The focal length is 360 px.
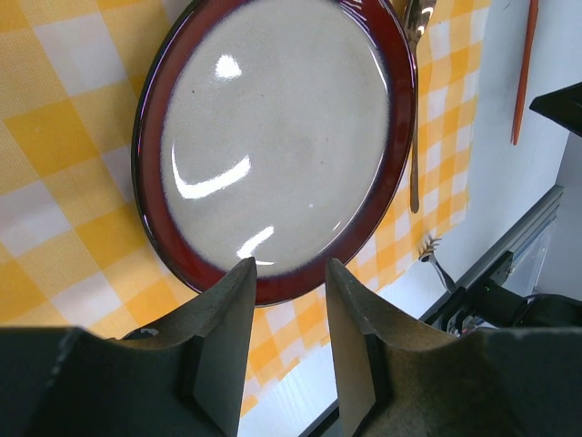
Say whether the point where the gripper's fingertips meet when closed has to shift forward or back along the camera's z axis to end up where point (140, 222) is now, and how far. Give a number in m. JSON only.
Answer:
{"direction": "forward", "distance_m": 0.031}

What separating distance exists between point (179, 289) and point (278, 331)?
0.11m

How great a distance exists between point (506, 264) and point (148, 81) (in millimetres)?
644

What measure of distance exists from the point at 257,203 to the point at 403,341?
0.16m

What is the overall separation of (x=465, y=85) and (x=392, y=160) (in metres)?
0.12

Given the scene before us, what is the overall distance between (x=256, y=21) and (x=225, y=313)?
0.15 meters

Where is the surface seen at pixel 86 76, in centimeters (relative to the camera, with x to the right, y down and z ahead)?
(-8.4, -6.0, 14.4)

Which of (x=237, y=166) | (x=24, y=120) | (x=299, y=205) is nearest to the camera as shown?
(x=24, y=120)

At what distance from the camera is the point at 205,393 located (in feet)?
0.23

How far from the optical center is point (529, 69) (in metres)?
0.41

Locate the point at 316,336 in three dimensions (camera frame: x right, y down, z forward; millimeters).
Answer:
(21, 102, 326)

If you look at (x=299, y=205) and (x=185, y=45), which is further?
(x=299, y=205)

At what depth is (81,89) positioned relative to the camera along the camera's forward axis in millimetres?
144

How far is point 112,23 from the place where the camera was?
14.2 centimetres

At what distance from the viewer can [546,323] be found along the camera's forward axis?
486 millimetres

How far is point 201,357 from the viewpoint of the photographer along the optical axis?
0.217 ft

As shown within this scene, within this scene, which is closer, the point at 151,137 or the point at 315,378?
the point at 151,137

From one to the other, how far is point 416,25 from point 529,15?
20.3 centimetres

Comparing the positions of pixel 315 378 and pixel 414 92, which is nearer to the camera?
pixel 414 92

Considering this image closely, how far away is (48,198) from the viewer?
0.15 m

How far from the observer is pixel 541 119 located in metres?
0.49

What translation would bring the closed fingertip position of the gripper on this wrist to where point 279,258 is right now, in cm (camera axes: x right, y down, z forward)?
(-0.8, 0.6, 9.7)

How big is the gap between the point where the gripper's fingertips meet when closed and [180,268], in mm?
69

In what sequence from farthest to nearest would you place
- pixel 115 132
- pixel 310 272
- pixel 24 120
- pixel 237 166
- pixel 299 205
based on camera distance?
pixel 310 272
pixel 299 205
pixel 237 166
pixel 115 132
pixel 24 120

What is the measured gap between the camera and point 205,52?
6.39 inches

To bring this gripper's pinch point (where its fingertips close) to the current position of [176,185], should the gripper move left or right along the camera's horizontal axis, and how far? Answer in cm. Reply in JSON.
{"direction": "left", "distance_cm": 5.7}

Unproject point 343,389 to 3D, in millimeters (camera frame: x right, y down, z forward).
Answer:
(14, 46, 100)
